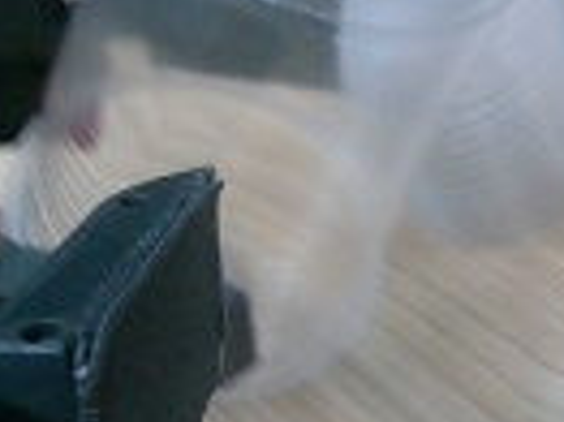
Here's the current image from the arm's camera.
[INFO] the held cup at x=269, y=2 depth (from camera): 12 cm
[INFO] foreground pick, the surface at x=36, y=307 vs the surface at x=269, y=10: the surface at x=36, y=307
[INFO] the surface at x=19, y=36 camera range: 19 cm
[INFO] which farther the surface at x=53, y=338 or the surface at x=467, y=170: the surface at x=467, y=170
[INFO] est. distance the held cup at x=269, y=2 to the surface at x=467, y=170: 14 cm
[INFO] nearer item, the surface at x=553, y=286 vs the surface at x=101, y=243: the surface at x=101, y=243
